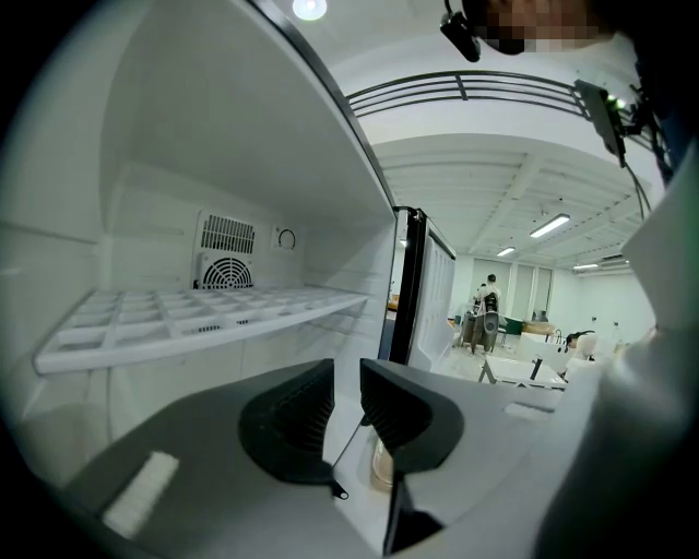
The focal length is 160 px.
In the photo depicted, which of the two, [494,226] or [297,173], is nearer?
[297,173]

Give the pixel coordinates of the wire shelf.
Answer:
[197, 316]

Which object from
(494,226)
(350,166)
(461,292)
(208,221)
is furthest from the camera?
(461,292)

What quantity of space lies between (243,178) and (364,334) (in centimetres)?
32.3

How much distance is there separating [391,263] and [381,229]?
67 mm

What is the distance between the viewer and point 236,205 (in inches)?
8.43

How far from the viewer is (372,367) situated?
9.3 cm

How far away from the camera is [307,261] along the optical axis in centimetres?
36.4

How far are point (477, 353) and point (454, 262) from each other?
12.146ft

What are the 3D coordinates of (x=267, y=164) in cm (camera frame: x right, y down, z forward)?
(-8.7, -12.1, 14.2)

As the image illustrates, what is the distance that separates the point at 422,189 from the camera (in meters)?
2.332

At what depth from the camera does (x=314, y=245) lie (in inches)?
13.97

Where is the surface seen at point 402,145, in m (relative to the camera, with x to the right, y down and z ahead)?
(0.502, -1.285, 1.288)

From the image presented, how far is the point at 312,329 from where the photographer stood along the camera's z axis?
36.0 centimetres

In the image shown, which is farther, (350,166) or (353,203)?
(353,203)

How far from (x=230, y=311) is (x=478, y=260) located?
6.721 metres

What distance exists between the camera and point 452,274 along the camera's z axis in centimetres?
56.1

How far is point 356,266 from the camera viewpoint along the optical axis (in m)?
0.320
